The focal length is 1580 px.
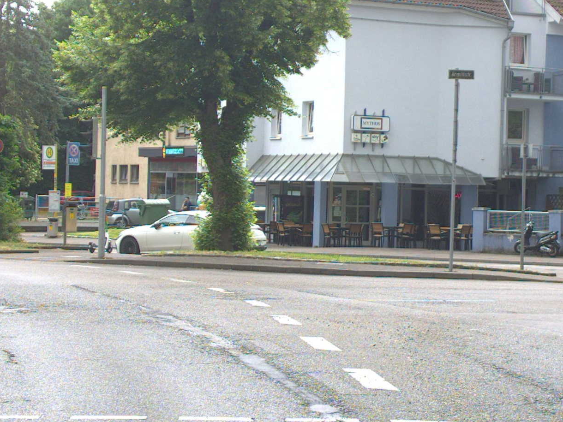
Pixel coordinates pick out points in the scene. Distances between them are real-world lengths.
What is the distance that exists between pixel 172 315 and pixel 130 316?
0.51 m

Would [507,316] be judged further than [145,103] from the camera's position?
No

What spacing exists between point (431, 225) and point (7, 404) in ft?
156

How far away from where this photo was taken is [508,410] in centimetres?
1143

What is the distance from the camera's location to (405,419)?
1070cm

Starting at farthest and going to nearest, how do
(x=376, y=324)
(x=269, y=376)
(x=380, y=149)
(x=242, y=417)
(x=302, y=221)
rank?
(x=302, y=221) > (x=380, y=149) > (x=376, y=324) > (x=269, y=376) > (x=242, y=417)

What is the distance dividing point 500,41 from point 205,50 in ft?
76.0

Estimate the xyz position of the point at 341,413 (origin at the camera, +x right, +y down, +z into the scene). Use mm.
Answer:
(416, 1399, 11016)

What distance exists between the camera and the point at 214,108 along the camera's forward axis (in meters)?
38.6

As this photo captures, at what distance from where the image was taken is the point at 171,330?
17.5 meters

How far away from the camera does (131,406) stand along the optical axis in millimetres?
11195

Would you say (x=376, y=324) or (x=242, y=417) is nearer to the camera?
(x=242, y=417)

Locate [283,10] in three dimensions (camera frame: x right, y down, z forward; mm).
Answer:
(39, -4336, 34468)

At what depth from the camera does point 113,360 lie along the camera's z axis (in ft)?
46.4

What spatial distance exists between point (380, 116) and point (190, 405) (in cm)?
4569

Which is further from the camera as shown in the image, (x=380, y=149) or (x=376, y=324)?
(x=380, y=149)

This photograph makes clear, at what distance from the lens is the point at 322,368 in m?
13.8

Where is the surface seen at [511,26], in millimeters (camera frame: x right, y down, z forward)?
(8457, -6742, 57947)

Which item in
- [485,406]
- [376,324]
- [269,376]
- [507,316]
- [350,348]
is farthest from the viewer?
[507,316]

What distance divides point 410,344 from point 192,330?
100 inches

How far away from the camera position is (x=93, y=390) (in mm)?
12121

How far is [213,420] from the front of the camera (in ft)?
34.3

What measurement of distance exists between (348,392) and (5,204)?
108 feet
